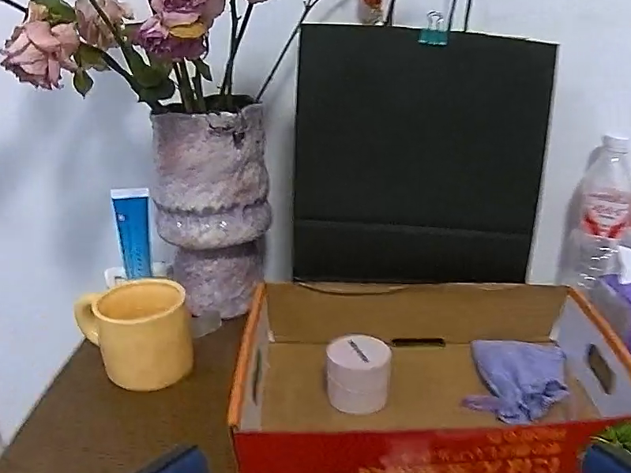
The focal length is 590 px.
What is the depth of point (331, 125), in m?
0.56
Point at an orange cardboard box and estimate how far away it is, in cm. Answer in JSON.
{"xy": [441, 462], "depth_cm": 41.7}
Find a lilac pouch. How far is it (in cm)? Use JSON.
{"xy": [516, 379], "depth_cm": 53.8}
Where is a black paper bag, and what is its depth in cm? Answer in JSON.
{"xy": [422, 154], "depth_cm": 57.0}
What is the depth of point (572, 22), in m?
0.62
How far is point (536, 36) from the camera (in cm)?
62.6
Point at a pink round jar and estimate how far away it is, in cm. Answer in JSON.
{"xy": [358, 375], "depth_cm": 49.8}
